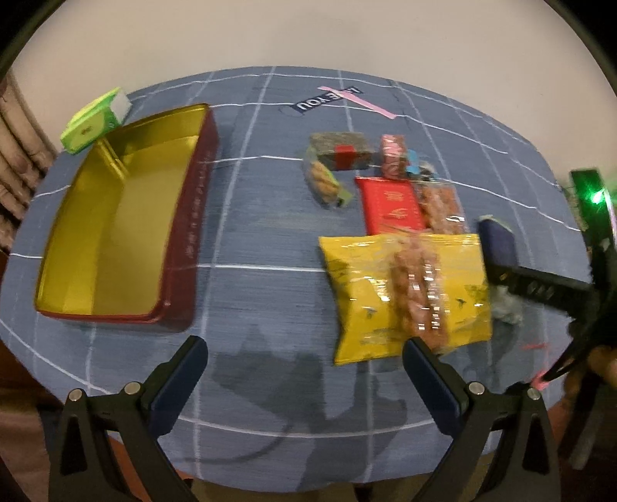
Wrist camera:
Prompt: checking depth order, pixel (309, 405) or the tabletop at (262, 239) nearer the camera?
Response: pixel (309, 405)

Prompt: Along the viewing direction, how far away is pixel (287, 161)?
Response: 236 millimeters

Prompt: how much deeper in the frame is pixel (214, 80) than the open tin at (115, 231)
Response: 128 millimeters

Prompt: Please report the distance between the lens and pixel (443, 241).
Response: 184 millimeters

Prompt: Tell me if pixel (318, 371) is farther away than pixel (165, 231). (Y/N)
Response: N

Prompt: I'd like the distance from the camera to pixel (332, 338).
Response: 170 millimeters

